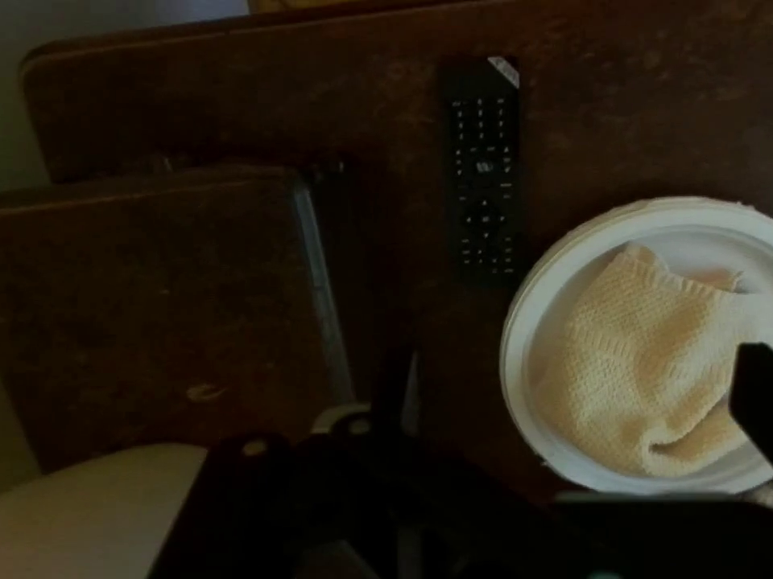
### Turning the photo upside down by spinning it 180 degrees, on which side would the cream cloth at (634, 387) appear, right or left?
left

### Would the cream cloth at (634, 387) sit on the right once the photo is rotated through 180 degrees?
no

